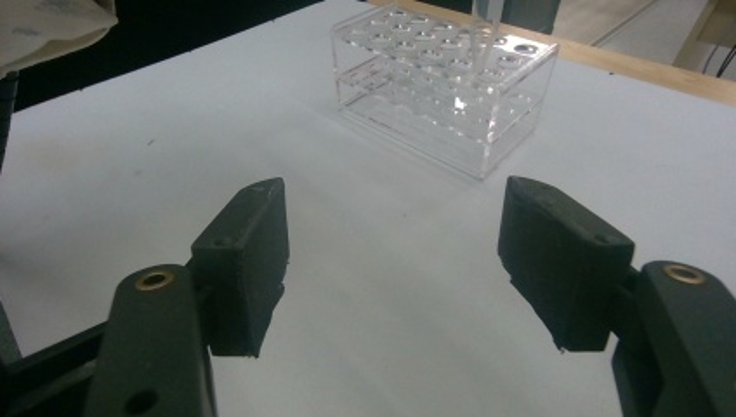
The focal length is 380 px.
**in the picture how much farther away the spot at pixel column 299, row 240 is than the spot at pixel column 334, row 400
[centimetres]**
Around 6.8cm, I think.

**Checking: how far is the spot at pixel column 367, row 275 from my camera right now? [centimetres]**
Around 22.4cm.

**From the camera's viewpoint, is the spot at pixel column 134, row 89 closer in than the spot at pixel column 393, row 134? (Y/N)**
N.

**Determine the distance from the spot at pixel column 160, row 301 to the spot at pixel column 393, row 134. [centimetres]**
roughly 27.5cm

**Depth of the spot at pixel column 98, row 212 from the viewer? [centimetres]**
27.0cm, roughly.

